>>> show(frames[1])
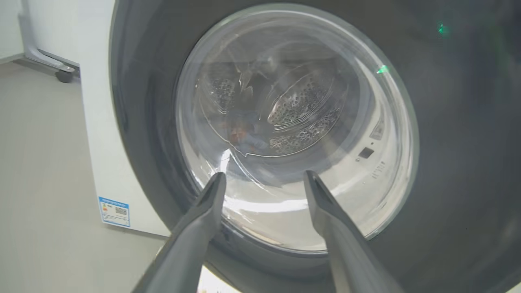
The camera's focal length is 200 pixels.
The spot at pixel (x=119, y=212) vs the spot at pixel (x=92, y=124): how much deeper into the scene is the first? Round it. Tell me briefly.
Approximately 13 cm.
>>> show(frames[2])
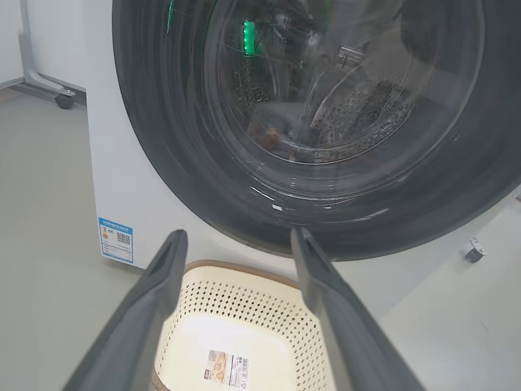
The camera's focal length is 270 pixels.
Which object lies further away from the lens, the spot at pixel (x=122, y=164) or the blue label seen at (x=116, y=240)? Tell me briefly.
The blue label seen at (x=116, y=240), I'd say.
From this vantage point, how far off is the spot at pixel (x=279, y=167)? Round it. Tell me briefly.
It's roughly 37 cm from the lens.
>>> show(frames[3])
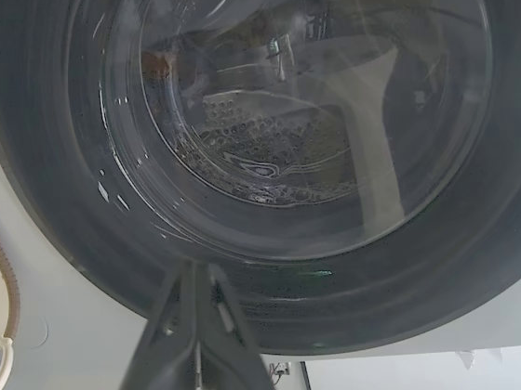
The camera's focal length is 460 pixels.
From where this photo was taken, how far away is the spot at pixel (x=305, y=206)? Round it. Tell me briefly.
Its depth is about 42 cm.
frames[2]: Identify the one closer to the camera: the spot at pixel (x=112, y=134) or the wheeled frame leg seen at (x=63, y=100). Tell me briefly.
Going with the spot at pixel (x=112, y=134).
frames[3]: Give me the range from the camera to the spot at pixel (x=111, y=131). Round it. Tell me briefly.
Approximately 38 cm.
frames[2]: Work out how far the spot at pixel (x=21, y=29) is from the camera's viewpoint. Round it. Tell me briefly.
Estimated at 80 cm.
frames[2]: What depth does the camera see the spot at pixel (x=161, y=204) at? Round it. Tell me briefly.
Somewhere near 40 cm.
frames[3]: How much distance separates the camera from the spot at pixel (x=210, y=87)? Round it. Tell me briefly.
Approximately 38 cm.
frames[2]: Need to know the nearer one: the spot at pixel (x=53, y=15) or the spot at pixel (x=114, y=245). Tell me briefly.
The spot at pixel (x=114, y=245) is nearer the lens.
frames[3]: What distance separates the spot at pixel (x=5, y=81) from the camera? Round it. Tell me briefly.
The spot at pixel (x=5, y=81) sits about 32 cm away.
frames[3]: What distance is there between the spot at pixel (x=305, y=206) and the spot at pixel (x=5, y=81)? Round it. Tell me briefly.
27 cm
